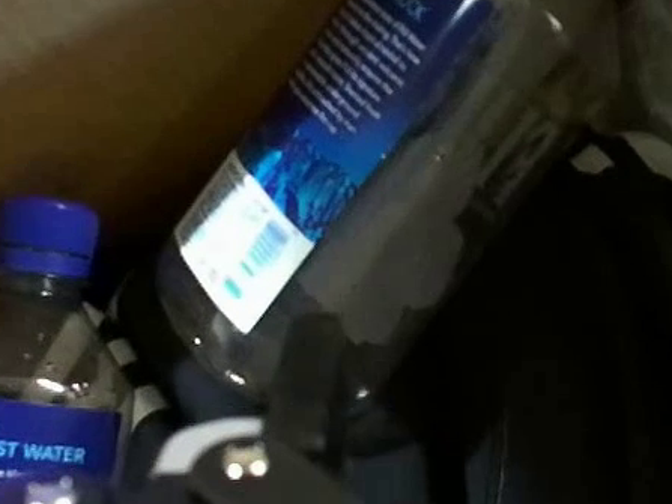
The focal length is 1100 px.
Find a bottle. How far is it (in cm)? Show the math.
Pixel: (441, 95)
Edges: (324, 26), (533, 179)
Apparent span = √((533 − 324)² + (179 − 26)²) = 259 px
True span ≈ 6.9 cm
Distance from the camera = focal length × true span / apparent span = 1100 × 6.9 / 259 = 29.3 cm
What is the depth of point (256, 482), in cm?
11.2
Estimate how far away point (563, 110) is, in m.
0.293
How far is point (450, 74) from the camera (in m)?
0.269
